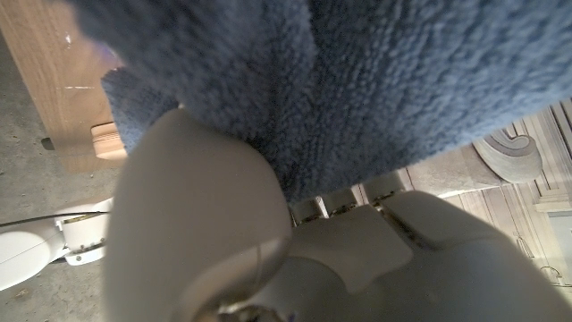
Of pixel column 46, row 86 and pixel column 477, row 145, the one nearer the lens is pixel column 46, row 86.
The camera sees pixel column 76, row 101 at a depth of 23.6 cm.
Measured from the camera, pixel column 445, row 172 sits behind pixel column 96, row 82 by 34.7 cm.
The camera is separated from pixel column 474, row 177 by 52.6 cm.
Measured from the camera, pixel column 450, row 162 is 55.2 cm away.
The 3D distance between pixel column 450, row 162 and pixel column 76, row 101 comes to 77.7 cm.
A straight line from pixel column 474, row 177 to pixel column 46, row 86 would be 81.6 cm long.
